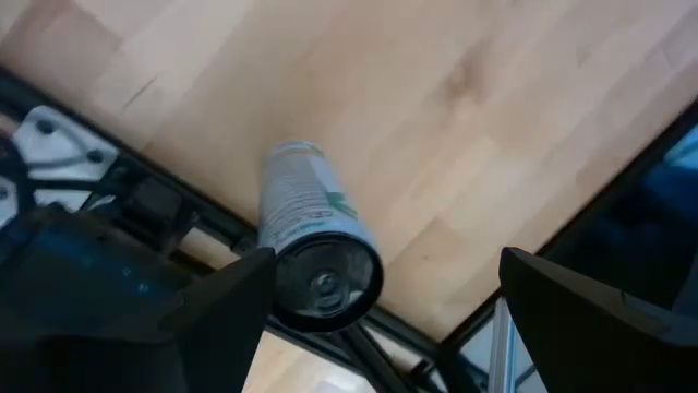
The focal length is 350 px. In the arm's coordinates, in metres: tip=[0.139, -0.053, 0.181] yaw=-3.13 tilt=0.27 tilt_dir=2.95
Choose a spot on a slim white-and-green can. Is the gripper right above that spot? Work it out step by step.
Slim white-and-green can: pixel (311, 236)
Spot straight below the gripper: (301, 132)
Gap right in the picture ≈ -0.017 m (measured parallel to the ground, though from here the point appears right of the landing spot)
Gap up in the picture ≈ -0.010 m
Picture right, in the arm's axes = (cos(yaw), sin(yaw)) = (cos(-3.13), sin(-3.13)) = (-1.000, -0.012)
Picture up, in the arm's axes = (-sin(yaw), cos(yaw)) = (0.012, -1.000)
Move = gap right · picture right + gap up · picture up = -0.017 · (-1.000, -0.012) + (-0.010) · (0.012, -1.000) = (0.017, 0.010) m
New position = tip + move = (0.139, -0.053) + (0.017, 0.010) = (0.156, -0.043) m
Distance to move = √(0.017² + 0.010²) = 0.01972 m
Lined up (within 0.02 m)? 0.01972 < 0.02, so yes
